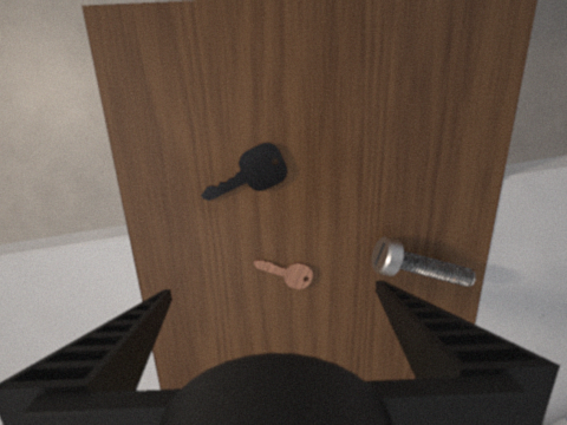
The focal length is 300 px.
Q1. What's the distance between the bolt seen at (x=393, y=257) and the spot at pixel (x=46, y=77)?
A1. 93.2 centimeters

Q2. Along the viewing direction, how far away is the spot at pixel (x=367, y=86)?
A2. 16.6 centimeters

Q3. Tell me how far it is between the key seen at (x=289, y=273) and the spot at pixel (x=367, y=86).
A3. 12.0 centimeters

